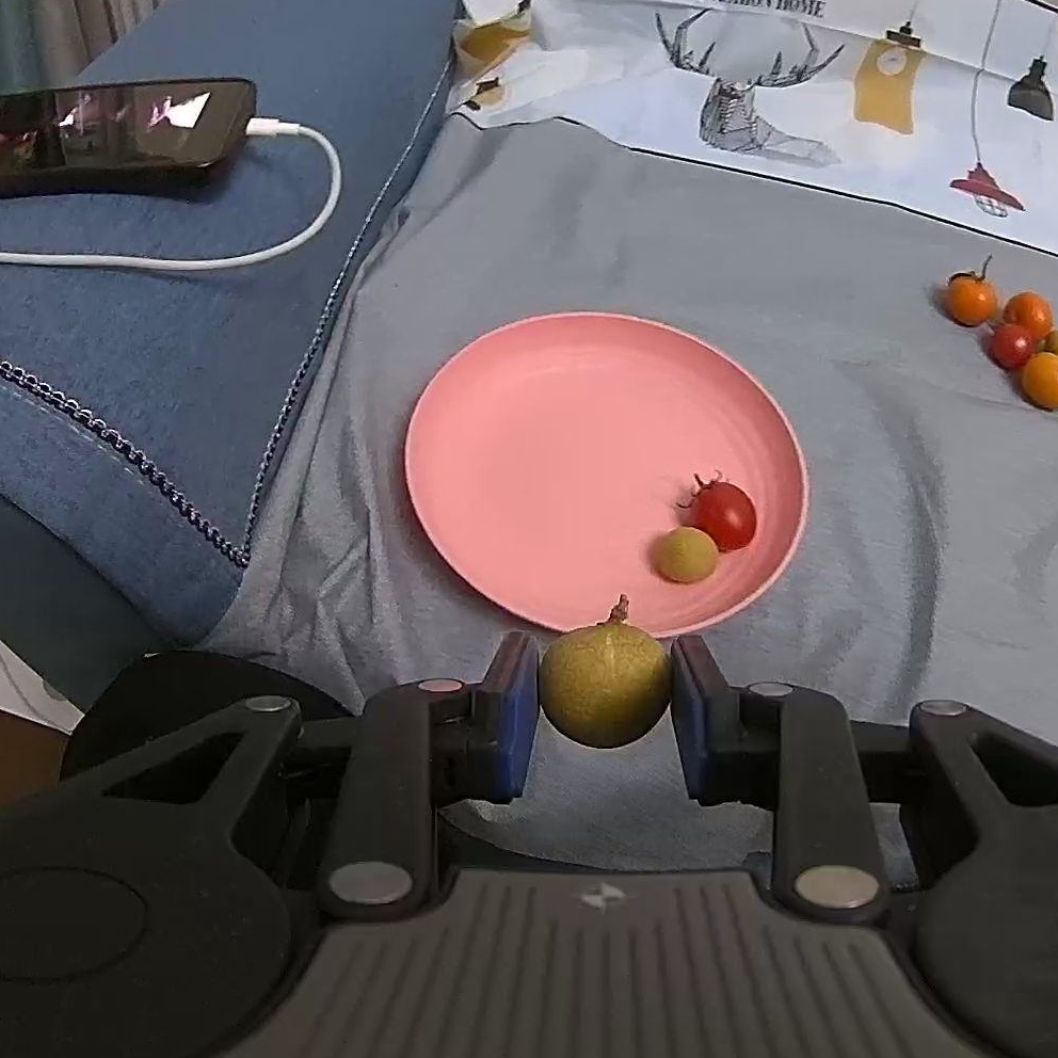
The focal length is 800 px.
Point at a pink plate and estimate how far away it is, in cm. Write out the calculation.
Pixel: (561, 437)
Endpoints: (405, 458), (807, 488)
Apparent size = √((807 − 405)² + (488 − 458)²) = 403 px
Real size ≈ 20.0 cm
Depth = focal length × real size ÷ apparent size = 800 × 20.0 ÷ 403 = 39.7 cm
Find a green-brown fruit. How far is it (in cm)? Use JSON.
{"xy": [608, 673], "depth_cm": 13.4}
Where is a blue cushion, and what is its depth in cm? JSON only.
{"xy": [128, 409], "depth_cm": 24.1}
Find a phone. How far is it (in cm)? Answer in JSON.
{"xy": [158, 134], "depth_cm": 27.9}
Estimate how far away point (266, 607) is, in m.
0.313
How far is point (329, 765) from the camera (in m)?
0.092
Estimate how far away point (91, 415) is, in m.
0.228
